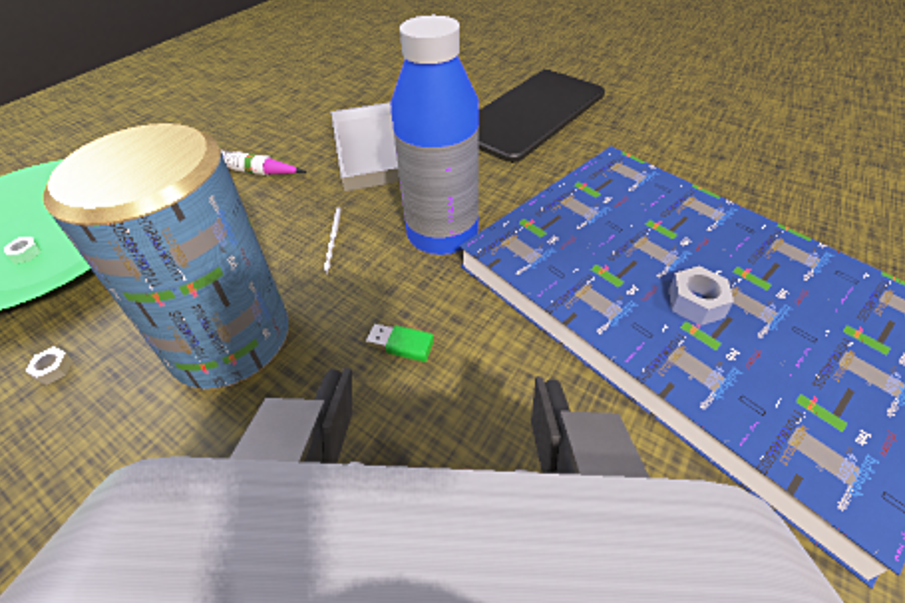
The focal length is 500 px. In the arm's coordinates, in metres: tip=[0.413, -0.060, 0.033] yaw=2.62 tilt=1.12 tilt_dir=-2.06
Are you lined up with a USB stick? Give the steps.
USB stick: pixel (402, 341)
Spot straight below the gripper: (452, 500)
Offset right in the picture ≈ -0.029 m
Offset up in the picture ≈ 0.076 m
Picture right, in the arm's axes = (cos(yaw), sin(yaw)) = (cos(2.62), sin(2.62)) = (-0.867, 0.498)
Picture up, in the arm's axes = (-sin(yaw), cos(yaw)) = (-0.498, -0.867)
Move = offset right × picture right + offset up × picture up = -0.029 × (-0.867, 0.498) + 0.076 × (-0.498, -0.867) = (-0.013, -0.080) m
Target = tip + move = (0.413, -0.060) + (-0.013, -0.080) = (0.400, -0.140) m
Distance to move = √((-0.013)² + (-0.080)²) = 0.081 m
Lined up (within 0.02 m)? 0.081 ≥ 0.02, so no
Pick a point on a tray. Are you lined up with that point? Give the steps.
Tray: pixel (366, 146)
Spot straight below the gripper: (452, 500)
Offset right in the picture ≈ -0.079 m
Offset up in the picture ≈ 0.273 m
Picture right, in the arm's axes = (cos(yaw), sin(yaw)) = (cos(2.62), sin(2.62)) = (-0.867, 0.498)
Picture up, in the arm's axes = (-sin(yaw), cos(yaw)) = (-0.498, -0.867)
Move = offset right × picture right + offset up × picture up = -0.079 × (-0.867, 0.498) + 0.273 × (-0.498, -0.867) = (-0.067, -0.276) m
Target = tip + move = (0.413, -0.060) + (-0.067, -0.276) = (0.346, -0.336) m
Distance to move = √((-0.067)² + (-0.276)²) = 0.284 m
Lined up (within 0.02 m)? 0.284 ≥ 0.02, so no
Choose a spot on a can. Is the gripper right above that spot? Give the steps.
Can: pixel (174, 249)
Spot straight below the gripper: (452, 500)
Offset right in the picture ≈ -0.108 m
Offset up in the picture ≈ 0.055 m
Picture right, in the arm's axes = (cos(yaw), sin(yaw)) = (cos(2.62), sin(2.62)) = (-0.867, 0.498)
Picture up, in the arm's axes = (-sin(yaw), cos(yaw)) = (-0.498, -0.867)
Move = offset right × picture right + offset up × picture up = -0.108 × (-0.867, 0.498) + 0.055 × (-0.498, -0.867) = (0.066, -0.101) m
Target = tip + move = (0.413, -0.060) + (0.066, -0.101) = (0.479, -0.161) m
Distance to move = √(0.066² + (-0.101)²) = 0.121 m
Lined up (within 0.02 m)? 0.121 ≥ 0.02, so no
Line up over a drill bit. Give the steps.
Drill bit: pixel (333, 237)
Spot straight below the gripper: (452, 500)
Offset right in the picture ≈ -0.085 m
Offset up in the picture ≈ 0.161 m
Picture right, in the arm's axes = (cos(yaw), sin(yaw)) = (cos(2.62), sin(2.62)) = (-0.867, 0.498)
Picture up, in the arm's axes = (-sin(yaw), cos(yaw)) = (-0.498, -0.867)
Move = offset right × picture right + offset up × picture up = -0.085 × (-0.867, 0.498) + 0.161 × (-0.498, -0.867) = (-0.006, -0.182) m
Target = tip + move = (0.413, -0.060) + (-0.006, -0.182) = (0.407, -0.242) m
Distance to move = √((-0.006)² + (-0.182)²) = 0.182 m
Lined up already (within 0.02 m)? 0.182 ≥ 0.02, so no
